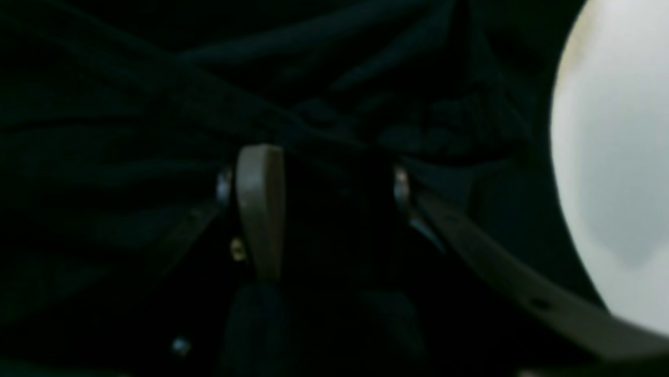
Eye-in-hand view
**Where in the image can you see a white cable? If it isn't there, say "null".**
null

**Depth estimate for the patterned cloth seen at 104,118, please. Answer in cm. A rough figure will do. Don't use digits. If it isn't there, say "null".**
null

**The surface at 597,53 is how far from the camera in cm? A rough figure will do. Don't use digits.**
fourteen centimetres

